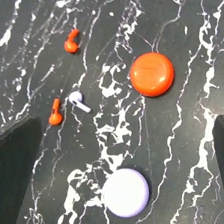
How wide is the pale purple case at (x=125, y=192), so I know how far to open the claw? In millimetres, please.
Somewhere near 50 millimetres.
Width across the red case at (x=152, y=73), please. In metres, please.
0.050 metres
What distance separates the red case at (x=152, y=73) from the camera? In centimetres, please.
The depth is 32.4 centimetres.
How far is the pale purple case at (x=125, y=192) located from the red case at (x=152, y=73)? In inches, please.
5.1 inches or so.
